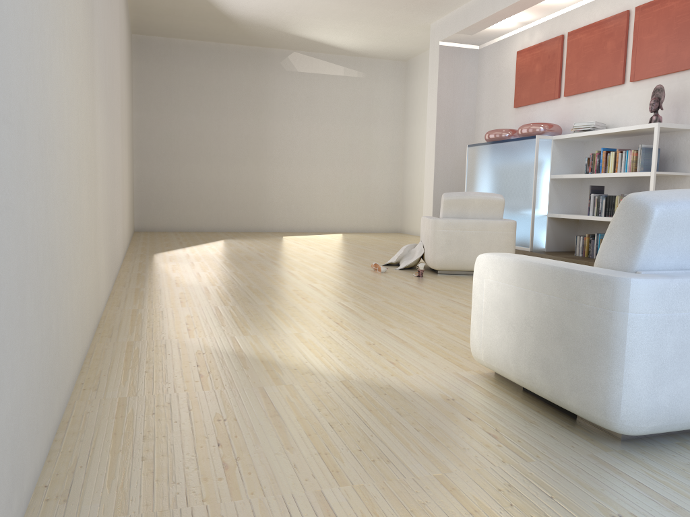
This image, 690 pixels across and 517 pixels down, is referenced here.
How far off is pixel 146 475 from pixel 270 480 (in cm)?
35

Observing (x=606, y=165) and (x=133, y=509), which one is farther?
(x=606, y=165)

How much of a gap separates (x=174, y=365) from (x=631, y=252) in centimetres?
196

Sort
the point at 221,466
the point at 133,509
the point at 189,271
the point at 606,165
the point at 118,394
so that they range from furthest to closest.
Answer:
the point at 606,165, the point at 189,271, the point at 118,394, the point at 221,466, the point at 133,509

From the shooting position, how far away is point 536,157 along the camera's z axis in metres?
7.14

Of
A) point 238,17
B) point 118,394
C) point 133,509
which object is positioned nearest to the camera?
point 133,509

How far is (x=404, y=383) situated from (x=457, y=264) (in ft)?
12.0

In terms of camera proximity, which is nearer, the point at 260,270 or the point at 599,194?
the point at 260,270

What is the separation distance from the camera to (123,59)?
726 centimetres

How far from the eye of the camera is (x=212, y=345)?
10.3 feet

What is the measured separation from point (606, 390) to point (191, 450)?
1.33 m

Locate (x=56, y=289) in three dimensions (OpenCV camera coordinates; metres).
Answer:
(-0.96, 0.10, 1.99)

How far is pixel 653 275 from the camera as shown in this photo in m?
1.89

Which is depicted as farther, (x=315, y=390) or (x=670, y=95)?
(x=670, y=95)

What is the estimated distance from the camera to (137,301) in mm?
4294

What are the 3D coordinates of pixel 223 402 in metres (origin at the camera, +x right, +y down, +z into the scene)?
(-0.47, 0.55, 2.29)

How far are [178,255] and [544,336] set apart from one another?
585 cm

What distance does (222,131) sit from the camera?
1149 centimetres

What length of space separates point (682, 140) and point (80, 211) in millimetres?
5702

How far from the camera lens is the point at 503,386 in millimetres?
2562

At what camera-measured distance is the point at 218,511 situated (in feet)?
4.95

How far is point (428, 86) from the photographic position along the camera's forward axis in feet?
32.1

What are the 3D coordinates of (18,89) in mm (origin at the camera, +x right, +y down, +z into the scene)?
(-791, -411, 1449)
